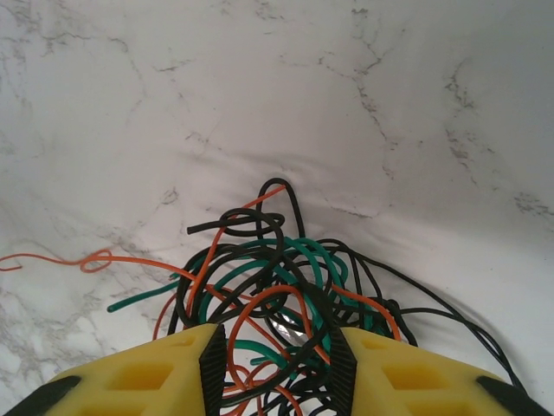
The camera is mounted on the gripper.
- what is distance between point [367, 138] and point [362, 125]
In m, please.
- 0.006 metres
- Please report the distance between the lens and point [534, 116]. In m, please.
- 0.123 metres
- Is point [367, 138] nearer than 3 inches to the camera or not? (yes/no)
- no
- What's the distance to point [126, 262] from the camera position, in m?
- 0.215 metres
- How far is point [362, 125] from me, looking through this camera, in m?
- 0.148 metres
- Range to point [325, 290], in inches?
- 5.8 inches
